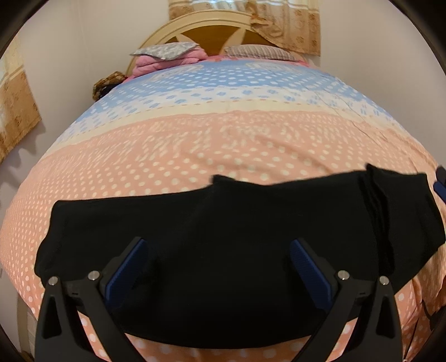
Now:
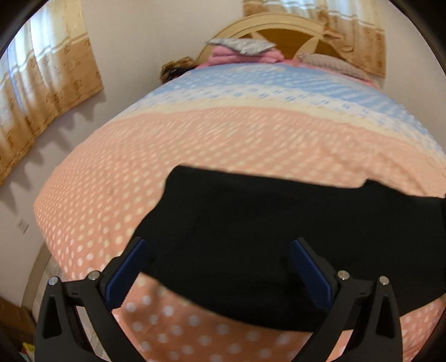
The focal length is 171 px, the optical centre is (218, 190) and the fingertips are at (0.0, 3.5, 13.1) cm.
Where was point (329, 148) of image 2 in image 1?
[191, 147]
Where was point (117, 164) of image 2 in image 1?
[37, 203]
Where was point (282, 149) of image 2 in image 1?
[141, 162]
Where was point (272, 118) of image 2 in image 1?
[149, 129]
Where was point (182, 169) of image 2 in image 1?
[57, 204]
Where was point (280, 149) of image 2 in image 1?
[140, 163]
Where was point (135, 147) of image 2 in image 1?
[48, 185]
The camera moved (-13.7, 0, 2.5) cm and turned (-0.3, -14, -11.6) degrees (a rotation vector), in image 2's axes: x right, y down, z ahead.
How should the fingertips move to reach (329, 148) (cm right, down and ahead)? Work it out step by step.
In image 1: (191, 147)
Lens distortion: too large to triangulate
Depth by eye ≈ 21.9 cm
Right of the camera ≈ 17.3 cm
Down from the camera ≈ -6.6 cm
From the fingertips = (right, down, depth) - fingertips = (17.3, -6.6, 21.9) - (0.0, 3.5, 13.1) = (17.3, -10.1, 8.8) cm
Would the fingertips close on that exact spot? no
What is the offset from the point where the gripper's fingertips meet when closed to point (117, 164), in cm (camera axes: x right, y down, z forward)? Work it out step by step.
In image 1: (37, 203)
Lens distortion: too large to triangulate
Depth by eye ≈ 25.9 cm
Right of the camera ≈ -17.7 cm
Down from the camera ≈ -4.6 cm
From the fingertips = (right, down, depth) - fingertips = (-17.7, -4.6, 25.9) - (0.0, 3.5, 13.1) = (-17.7, -8.1, 12.8) cm
Would the fingertips close on that exact spot? no
